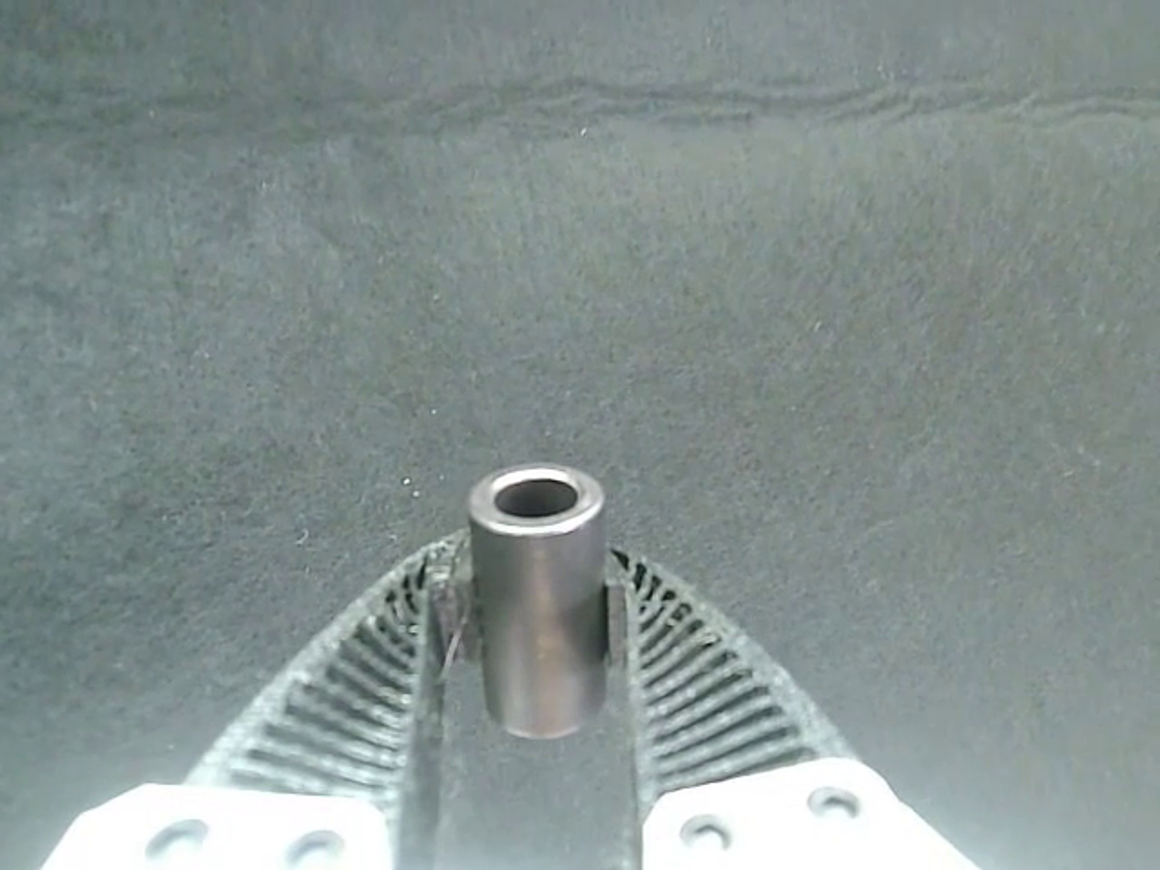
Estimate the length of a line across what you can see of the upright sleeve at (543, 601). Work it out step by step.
Real size: about 2.0 cm
Edges: (470, 600), (608, 602)
Size in the image = sqrt((608 - 470)^2 + (602 - 600)^2) = 138 px
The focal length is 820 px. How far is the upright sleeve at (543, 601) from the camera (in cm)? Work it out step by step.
Distance from the camera = focal length * real size / size in the image = 820 * 2.0 / 138 = 11.9 cm
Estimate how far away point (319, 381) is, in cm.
21.0
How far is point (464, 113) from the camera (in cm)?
24.1
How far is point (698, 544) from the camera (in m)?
0.24
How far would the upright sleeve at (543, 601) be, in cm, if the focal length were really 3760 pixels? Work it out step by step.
Distance from the camera = focal length * real size / size in the image = 3760 * 2.0 / 138 = 54.5 cm
